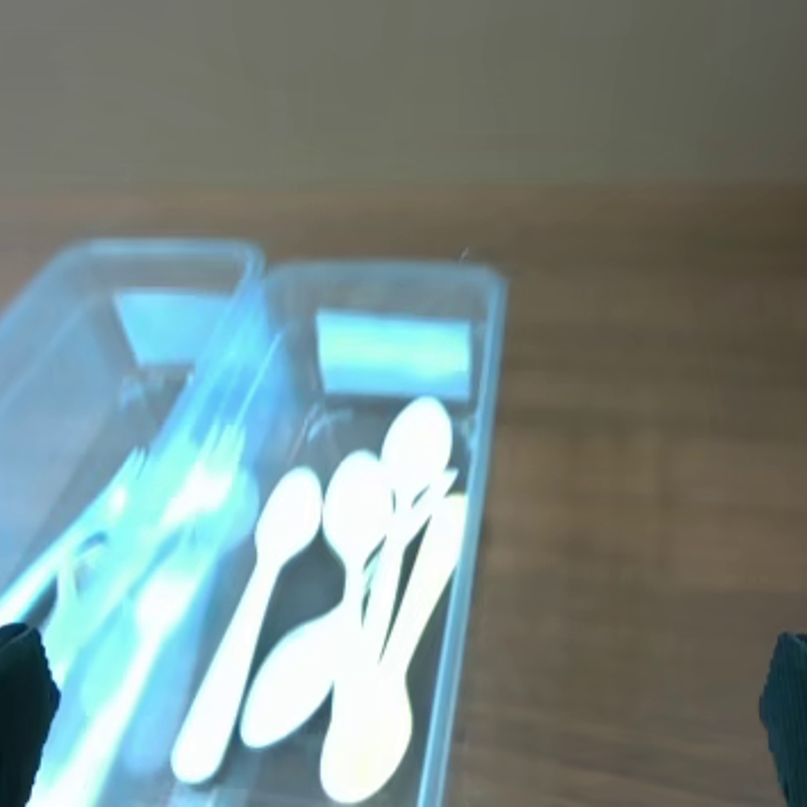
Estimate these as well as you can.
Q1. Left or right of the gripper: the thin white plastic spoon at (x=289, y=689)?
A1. Left

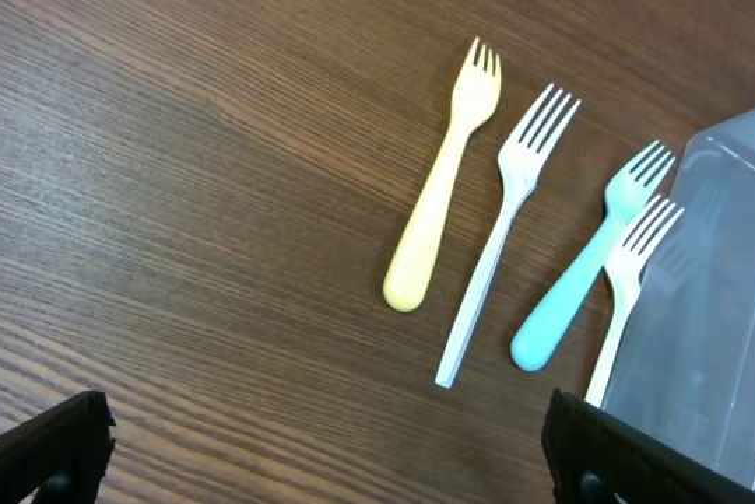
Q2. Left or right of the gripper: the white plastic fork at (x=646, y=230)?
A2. Right

